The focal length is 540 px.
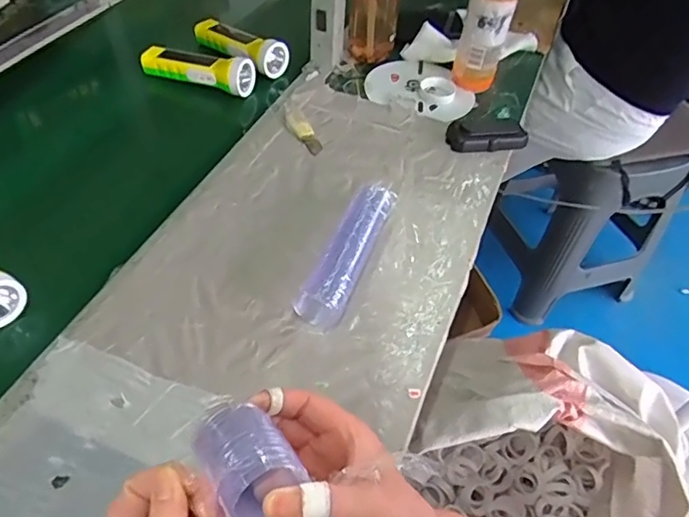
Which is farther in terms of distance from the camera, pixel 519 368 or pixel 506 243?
pixel 506 243

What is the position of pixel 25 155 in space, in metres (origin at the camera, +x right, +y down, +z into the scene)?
(-0.462, -0.149, 0.775)

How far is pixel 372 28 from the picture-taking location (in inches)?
28.40

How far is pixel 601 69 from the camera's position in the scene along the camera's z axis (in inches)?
37.38

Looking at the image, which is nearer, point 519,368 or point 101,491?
point 101,491

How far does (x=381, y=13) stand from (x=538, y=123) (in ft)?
1.524

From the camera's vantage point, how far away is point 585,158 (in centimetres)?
104.8

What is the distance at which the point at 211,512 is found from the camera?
294 millimetres

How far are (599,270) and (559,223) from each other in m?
0.258

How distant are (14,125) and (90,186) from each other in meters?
0.128

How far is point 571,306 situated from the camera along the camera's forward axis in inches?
54.31

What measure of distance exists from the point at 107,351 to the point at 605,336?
135.4cm

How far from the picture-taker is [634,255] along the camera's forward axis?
1.351m

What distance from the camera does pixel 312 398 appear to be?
35.3cm

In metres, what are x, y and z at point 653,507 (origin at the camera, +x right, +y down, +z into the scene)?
(0.431, 0.349, 0.748)

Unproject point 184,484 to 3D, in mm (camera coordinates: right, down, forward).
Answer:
(-86, 122, 289)

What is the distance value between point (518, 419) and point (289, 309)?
0.336 m

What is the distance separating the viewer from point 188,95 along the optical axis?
29.55 inches

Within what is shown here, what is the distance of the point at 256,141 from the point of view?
0.668 metres

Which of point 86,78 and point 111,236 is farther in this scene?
point 86,78

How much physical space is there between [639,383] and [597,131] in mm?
442

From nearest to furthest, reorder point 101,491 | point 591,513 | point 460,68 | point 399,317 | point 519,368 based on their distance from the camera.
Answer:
point 101,491, point 399,317, point 460,68, point 519,368, point 591,513

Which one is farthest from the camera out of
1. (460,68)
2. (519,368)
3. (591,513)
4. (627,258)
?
(627,258)
